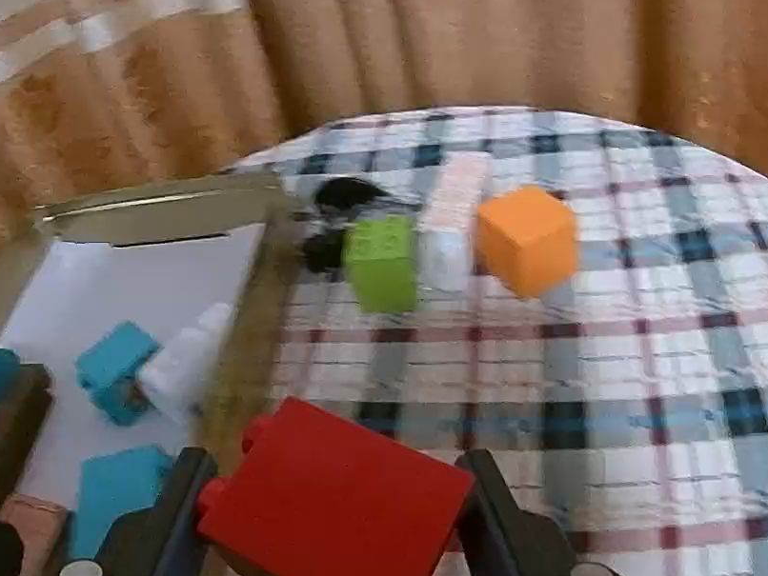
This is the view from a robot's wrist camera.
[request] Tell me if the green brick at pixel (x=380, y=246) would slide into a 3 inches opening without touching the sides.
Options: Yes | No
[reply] Yes
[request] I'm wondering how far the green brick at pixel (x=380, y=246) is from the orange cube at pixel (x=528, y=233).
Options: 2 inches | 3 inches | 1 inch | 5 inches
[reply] 3 inches
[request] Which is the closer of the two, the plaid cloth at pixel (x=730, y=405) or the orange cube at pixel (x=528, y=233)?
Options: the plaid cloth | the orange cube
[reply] the plaid cloth
